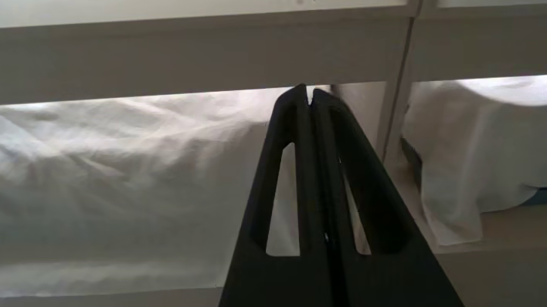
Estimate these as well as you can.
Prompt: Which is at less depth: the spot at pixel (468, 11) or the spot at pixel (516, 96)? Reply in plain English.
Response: The closer one is the spot at pixel (468, 11).

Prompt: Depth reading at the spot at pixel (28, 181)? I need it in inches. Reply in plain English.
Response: I'd say 31.9 in.

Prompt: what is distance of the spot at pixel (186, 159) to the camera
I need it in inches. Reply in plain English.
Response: The camera is 31.6 in from the spot at pixel (186, 159).

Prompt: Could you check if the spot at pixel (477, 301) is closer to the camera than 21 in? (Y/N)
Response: N

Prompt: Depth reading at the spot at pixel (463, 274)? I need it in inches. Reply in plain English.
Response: Somewhere near 37.1 in.

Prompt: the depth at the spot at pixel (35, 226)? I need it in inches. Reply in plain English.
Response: Close to 33.1 in.

